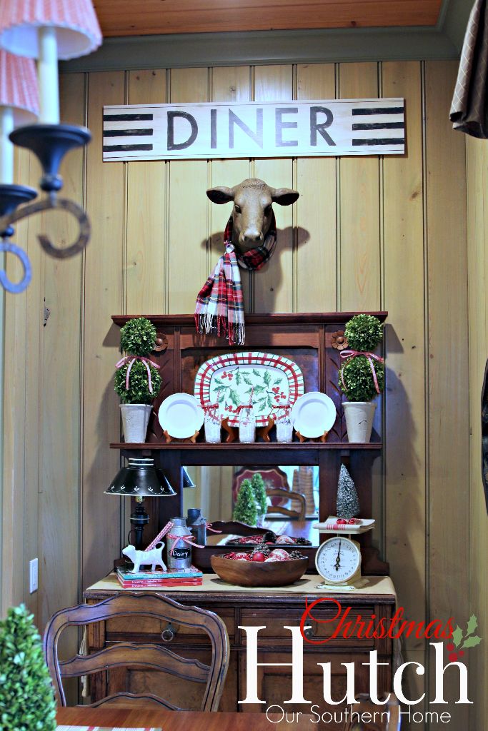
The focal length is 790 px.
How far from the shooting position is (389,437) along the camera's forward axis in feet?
10.6

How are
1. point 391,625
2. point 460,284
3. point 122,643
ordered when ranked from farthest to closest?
point 460,284 → point 391,625 → point 122,643

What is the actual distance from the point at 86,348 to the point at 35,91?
6.85 feet

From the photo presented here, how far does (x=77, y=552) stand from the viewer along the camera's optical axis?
10.8 ft

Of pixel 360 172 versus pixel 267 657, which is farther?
pixel 360 172

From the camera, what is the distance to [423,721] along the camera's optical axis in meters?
3.10

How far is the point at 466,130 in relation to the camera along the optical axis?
6.61 feet

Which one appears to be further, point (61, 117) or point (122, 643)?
point (61, 117)

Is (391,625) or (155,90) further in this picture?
(155,90)

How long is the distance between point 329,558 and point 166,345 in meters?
1.08

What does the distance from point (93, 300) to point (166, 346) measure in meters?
0.39

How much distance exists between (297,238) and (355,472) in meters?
1.01

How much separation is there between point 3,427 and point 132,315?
74cm

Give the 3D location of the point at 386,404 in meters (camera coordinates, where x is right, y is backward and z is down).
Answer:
(0.59, -3.22, 0.16)

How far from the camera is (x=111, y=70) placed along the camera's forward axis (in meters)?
3.43

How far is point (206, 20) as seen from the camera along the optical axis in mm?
3205

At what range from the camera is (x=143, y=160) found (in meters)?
3.39

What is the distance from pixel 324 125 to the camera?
3.32 metres

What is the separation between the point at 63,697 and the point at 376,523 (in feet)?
4.96

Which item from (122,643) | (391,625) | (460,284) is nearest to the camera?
(122,643)

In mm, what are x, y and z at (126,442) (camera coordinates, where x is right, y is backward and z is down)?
(-470, -3156, 308)

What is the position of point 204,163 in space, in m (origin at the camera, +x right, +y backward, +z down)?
(-0.17, -3.37, -0.87)

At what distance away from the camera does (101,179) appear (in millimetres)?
3414
